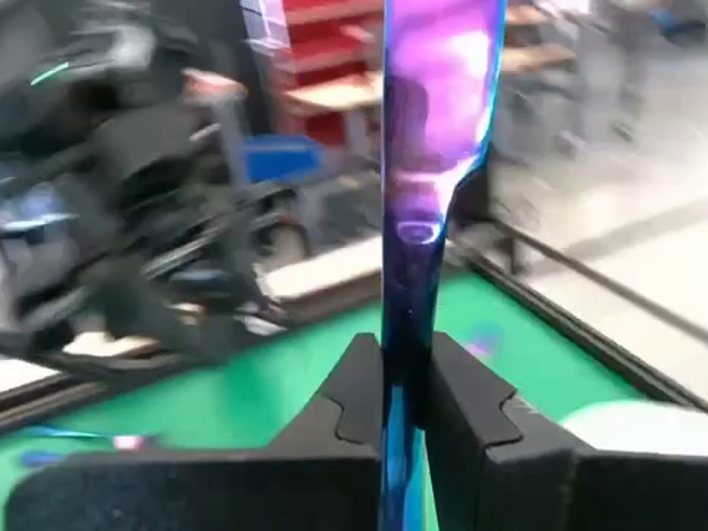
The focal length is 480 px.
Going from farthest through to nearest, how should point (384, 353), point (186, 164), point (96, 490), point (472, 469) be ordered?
point (186, 164), point (384, 353), point (472, 469), point (96, 490)

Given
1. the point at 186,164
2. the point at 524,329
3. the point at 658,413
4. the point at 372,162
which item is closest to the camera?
the point at 186,164

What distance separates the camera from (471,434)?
6.3 centimetres

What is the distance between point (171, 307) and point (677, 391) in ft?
1.463

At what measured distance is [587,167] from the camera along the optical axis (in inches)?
125.00

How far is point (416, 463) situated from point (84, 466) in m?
0.072

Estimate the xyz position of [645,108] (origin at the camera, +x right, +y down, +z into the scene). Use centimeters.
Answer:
(237.0, -127.8, 385.8)

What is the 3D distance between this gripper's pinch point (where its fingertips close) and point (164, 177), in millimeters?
219

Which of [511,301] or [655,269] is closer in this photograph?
[511,301]

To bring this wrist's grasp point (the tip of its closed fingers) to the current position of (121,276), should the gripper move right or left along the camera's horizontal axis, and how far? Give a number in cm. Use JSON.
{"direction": "left", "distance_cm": 13.6}

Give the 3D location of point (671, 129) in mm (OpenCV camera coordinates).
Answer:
(2327, -999, 3469)

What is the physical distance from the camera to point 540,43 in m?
3.465

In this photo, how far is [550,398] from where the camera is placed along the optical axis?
0.471 metres

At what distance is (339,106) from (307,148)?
0.316 meters

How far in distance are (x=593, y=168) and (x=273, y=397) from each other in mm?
3183

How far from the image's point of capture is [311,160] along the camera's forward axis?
2710mm

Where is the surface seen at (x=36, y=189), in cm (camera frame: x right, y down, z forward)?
(-18.5, -4.4, 27.6)

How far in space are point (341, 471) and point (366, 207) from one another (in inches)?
91.71

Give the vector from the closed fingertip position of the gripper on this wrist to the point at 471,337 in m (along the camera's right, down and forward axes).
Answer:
(0.131, 0.067, 0.465)

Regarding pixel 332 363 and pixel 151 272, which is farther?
pixel 332 363

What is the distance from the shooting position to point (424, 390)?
0.086 m

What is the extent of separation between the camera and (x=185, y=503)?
0.036m

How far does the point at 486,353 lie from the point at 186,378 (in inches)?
14.42

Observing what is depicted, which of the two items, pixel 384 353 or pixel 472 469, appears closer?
pixel 472 469

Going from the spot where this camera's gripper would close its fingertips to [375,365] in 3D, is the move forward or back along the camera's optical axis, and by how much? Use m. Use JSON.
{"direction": "back", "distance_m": 0.023}

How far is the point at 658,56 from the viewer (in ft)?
12.787

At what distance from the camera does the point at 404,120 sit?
0.081m
